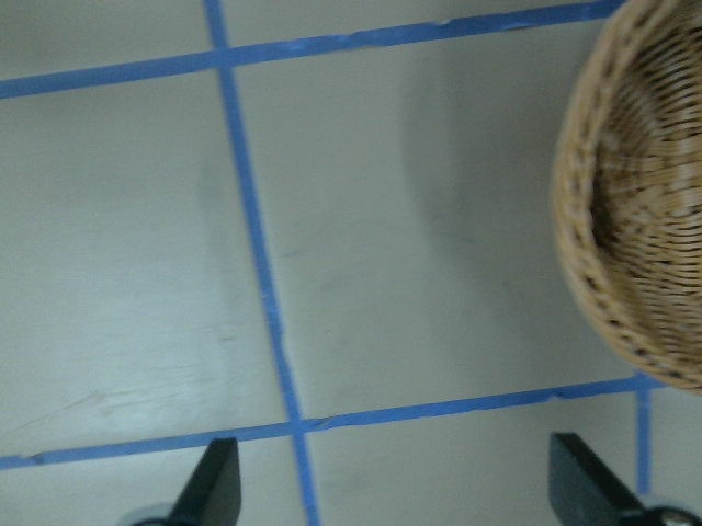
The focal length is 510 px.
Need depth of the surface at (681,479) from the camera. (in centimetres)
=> 36.0 cm
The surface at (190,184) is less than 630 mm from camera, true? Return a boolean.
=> True
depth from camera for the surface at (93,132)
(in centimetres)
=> 29.6 cm
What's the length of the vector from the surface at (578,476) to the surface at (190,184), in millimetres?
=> 255 mm
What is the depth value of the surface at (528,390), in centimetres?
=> 34.1 cm
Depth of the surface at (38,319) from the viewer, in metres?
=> 0.323 m
